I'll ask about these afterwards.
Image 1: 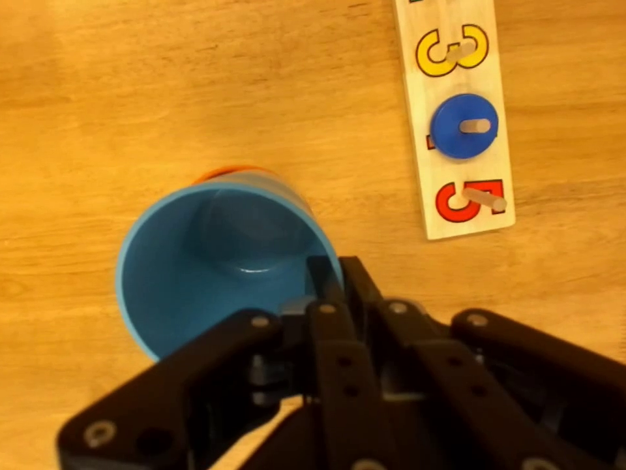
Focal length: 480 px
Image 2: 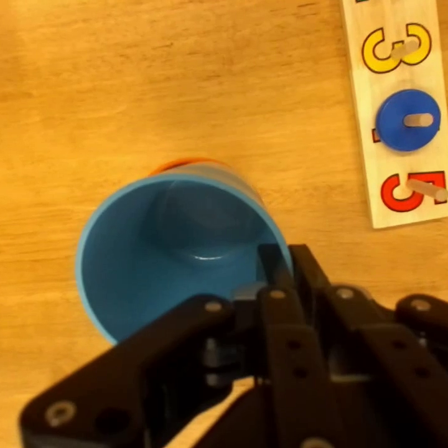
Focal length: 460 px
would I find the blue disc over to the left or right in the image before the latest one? right
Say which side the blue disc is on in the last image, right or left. right
